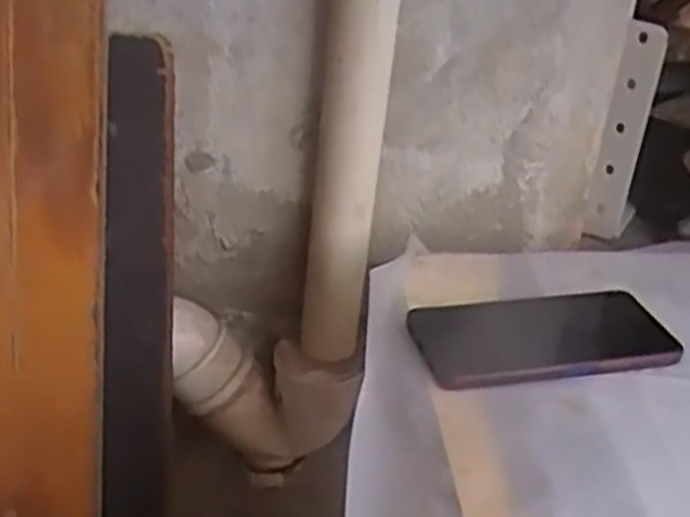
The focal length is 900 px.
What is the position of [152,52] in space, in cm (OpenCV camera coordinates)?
(-14.5, -15.4, 67.1)

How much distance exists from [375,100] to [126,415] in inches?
12.95

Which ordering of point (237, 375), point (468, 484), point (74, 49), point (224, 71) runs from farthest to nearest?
point (237, 375)
point (224, 71)
point (74, 49)
point (468, 484)

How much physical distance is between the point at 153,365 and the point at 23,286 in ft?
0.390

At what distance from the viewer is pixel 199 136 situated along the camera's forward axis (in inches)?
28.67

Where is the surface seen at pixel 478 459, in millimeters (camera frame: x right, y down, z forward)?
(70, 106, 477)

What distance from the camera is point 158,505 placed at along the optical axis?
2.535 feet

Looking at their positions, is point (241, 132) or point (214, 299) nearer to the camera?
point (241, 132)

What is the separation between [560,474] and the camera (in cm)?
46.4

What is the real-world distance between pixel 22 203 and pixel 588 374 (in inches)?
16.49

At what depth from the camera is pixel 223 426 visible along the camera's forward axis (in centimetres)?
78.3

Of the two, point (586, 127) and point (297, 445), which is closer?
point (586, 127)

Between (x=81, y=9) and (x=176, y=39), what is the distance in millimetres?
75

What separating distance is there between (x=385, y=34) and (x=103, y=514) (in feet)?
1.521

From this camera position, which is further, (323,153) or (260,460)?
(260,460)

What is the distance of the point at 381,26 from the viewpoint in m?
0.662

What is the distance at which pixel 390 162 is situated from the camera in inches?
28.43

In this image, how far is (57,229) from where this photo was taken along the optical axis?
671 millimetres

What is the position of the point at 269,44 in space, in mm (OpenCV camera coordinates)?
(-59, -167, 700)

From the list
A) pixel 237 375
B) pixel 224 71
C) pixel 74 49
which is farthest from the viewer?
pixel 237 375

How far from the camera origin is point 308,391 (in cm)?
77.3

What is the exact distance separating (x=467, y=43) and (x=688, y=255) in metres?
0.241

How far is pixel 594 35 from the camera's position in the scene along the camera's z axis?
0.674 m
